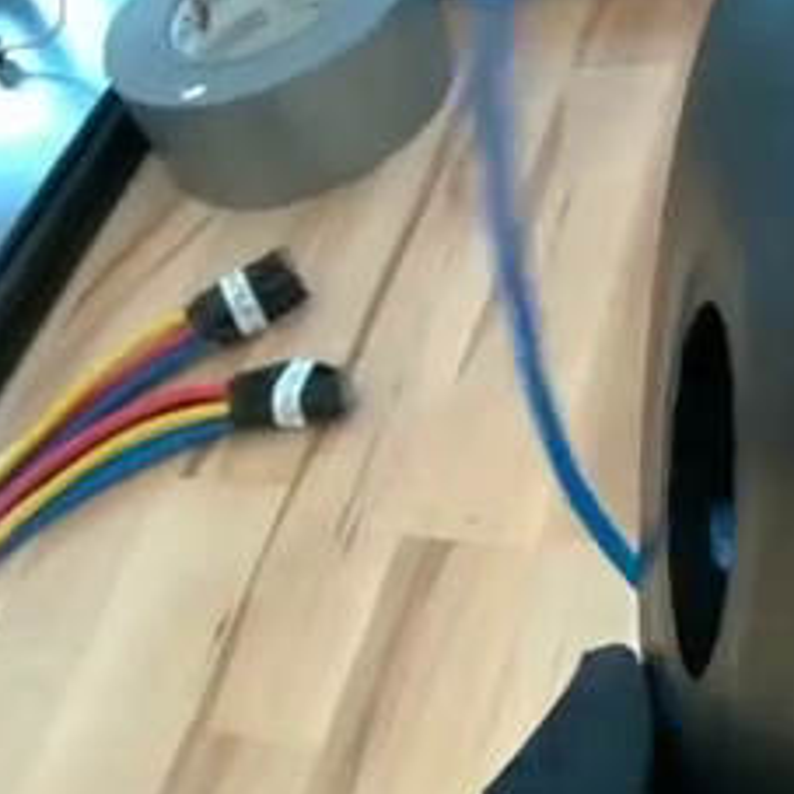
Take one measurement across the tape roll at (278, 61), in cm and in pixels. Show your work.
True size ~ 12.4 cm
Edges: (130, 105), (435, 4)
Size in pixels = sqrt((435 - 130)**2 + (105 - 4)**2) = 321 px
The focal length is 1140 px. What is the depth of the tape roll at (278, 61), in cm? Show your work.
Distance = focal length * true size / size in pixels = 1140 * 12.4 / 321 = 44.0 cm
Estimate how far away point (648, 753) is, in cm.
8.2
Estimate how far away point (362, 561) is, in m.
0.342
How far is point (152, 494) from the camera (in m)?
0.380
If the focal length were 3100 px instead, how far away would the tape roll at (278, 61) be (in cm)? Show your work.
Distance = focal length * true size / size in pixels = 3100 * 12.4 / 321 = 119.8 cm
